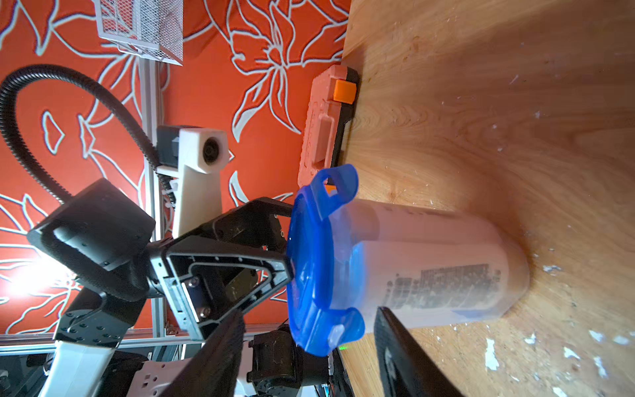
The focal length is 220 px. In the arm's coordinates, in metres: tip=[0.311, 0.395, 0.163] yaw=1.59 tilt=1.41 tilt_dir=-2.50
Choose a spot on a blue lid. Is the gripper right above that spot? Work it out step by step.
Blue lid: pixel (322, 327)
Spot straight below the gripper: (555, 321)
Error right in the picture ≈ -0.013 m
Error up in the picture ≈ -0.003 m
Picture right, in the arm's axes = (cos(yaw), sin(yaw)) = (cos(1.59), sin(1.59)) = (-0.019, 1.000)
Picture up, in the arm's axes = (-sin(yaw), cos(yaw)) = (-1.000, -0.019)
Move = error right × picture right + error up × picture up = -0.013 × (-0.019, 1.000) + (-0.003) × (-1.000, -0.019) = (0.003, -0.013) m
New position = tip + move = (0.311, 0.395) + (0.003, -0.013) = (0.314, 0.382) m
Length of the move = √(0.003² + (-0.013)²) = 0.013 m
Lined up (within 0.02 m)? 0.013 < 0.02, so yes
